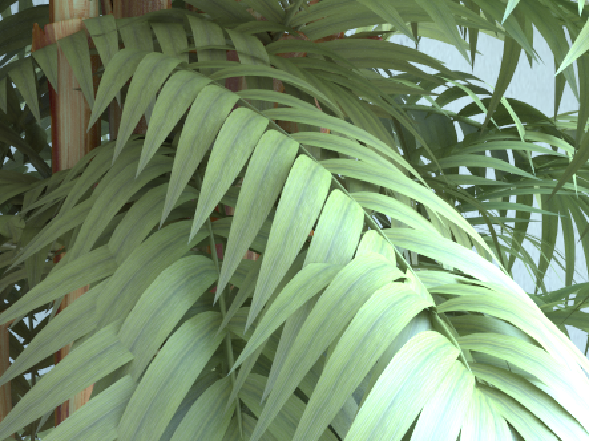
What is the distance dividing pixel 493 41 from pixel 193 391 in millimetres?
1418

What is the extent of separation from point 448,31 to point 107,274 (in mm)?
173

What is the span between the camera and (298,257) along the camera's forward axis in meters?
0.40

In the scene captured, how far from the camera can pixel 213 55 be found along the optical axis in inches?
20.3

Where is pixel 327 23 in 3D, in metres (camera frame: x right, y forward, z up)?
(0.02, 0.58, 0.10)

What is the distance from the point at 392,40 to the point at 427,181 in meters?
1.15

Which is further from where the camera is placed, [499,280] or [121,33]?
[121,33]

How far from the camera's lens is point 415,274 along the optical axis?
1.29 ft

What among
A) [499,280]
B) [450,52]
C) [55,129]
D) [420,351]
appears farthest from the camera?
[450,52]

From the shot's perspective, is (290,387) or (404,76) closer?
(290,387)

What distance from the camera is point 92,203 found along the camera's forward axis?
459mm

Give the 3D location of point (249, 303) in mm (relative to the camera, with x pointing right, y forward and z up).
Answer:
(-15, 420, -29)

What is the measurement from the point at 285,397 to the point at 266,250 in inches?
2.3

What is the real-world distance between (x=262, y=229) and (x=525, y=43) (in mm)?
139

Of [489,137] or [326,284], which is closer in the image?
[326,284]

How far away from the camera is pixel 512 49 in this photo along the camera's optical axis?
598 millimetres

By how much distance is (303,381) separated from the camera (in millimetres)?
377

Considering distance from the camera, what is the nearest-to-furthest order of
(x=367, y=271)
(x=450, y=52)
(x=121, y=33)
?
(x=367, y=271)
(x=121, y=33)
(x=450, y=52)

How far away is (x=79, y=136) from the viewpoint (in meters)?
0.58

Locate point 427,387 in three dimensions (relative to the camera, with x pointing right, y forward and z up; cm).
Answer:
(3, 31, -4)

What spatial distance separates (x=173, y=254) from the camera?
42cm

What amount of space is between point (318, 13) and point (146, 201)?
17 centimetres

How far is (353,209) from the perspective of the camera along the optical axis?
1.31ft
